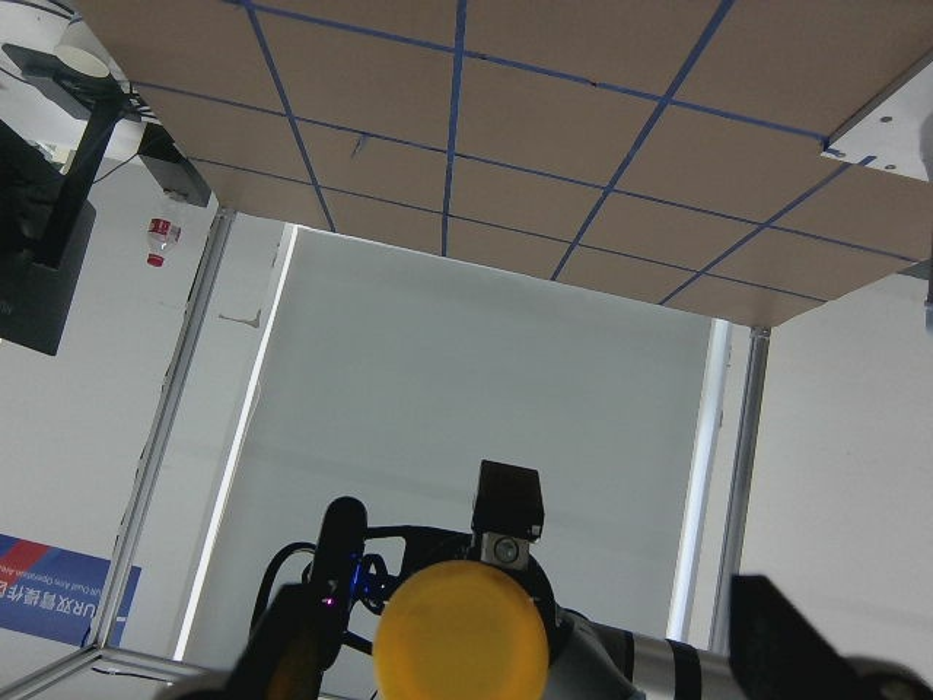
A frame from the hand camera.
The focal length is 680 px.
Q: How far ahead along the tool axis is the cap at pixel x=461, y=633 from the TCP, in centimeters?
A: 13.5 cm in the pointing direction.
Q: Is the cap at pixel x=461, y=633 positioned to the left or right of the gripper in this frame?
A: Pretty sure it's left.
Q: Does pointing the jaws straight at the cap at pixel x=461, y=633 require an upward or a downward shift in the gripper camera image?
A: Nudge it down.
